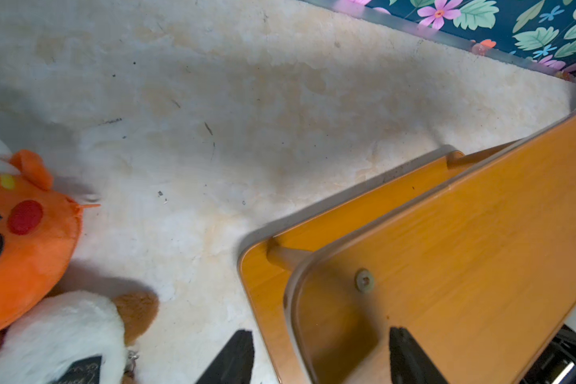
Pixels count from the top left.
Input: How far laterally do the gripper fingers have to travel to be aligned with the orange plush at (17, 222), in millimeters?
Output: 156 mm left, approximately.
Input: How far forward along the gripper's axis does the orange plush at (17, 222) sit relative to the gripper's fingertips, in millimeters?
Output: 51 mm in the pointing direction.
